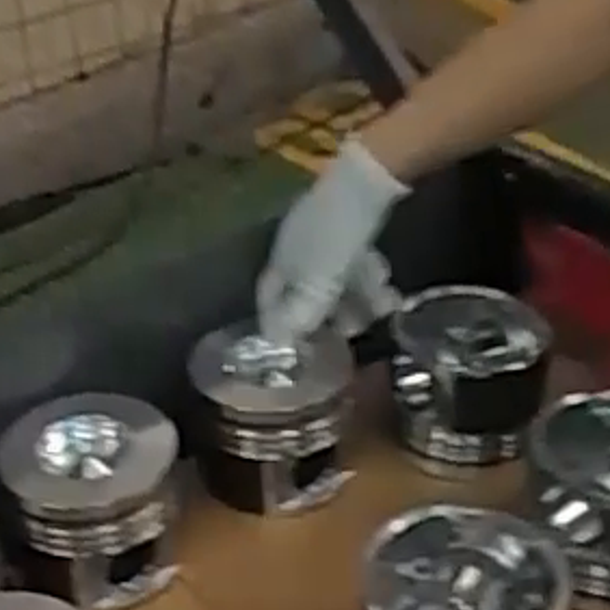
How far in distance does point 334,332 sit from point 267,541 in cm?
15.9

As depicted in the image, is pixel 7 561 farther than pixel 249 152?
No

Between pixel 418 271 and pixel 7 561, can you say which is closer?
pixel 7 561

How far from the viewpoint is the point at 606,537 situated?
734 millimetres

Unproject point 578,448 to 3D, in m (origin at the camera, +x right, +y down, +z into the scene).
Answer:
(0.178, 0.094, 0.794)

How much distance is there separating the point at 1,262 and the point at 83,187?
368mm

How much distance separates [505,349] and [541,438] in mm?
104

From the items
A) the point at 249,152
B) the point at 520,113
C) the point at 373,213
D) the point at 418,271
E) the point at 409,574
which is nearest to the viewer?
the point at 409,574

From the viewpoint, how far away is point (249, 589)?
30.84 inches

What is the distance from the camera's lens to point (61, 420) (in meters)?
0.79

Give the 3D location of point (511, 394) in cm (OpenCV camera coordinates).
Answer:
(14.1, 6.2, 83.3)

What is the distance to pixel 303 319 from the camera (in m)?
0.84

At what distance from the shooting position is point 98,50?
7.931ft

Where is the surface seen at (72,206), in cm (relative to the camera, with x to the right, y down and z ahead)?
(-47.5, -20.1, 246.8)

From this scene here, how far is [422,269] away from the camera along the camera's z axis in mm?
1042

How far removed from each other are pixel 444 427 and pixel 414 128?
232mm

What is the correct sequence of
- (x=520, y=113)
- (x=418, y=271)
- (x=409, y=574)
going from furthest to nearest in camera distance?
(x=418, y=271)
(x=520, y=113)
(x=409, y=574)

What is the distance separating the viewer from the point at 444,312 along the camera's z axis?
2.965 ft

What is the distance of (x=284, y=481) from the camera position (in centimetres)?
82.7

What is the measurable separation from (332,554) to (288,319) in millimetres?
173

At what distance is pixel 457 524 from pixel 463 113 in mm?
342

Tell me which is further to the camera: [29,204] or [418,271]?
[29,204]

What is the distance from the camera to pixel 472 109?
902mm
